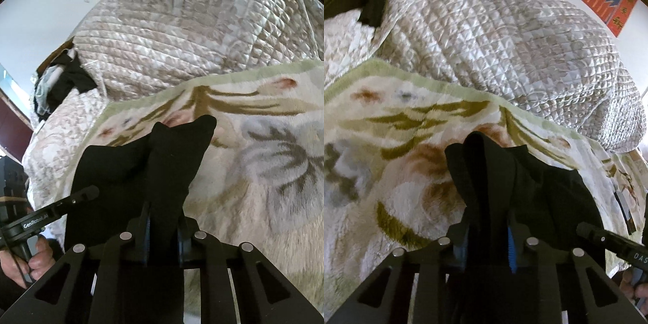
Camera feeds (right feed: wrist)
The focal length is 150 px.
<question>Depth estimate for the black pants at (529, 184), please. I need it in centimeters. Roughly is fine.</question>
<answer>18 cm</answer>
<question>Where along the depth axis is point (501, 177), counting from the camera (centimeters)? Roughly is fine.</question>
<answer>14 cm</answer>
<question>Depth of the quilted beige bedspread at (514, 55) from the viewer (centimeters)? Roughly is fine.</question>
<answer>37 cm</answer>
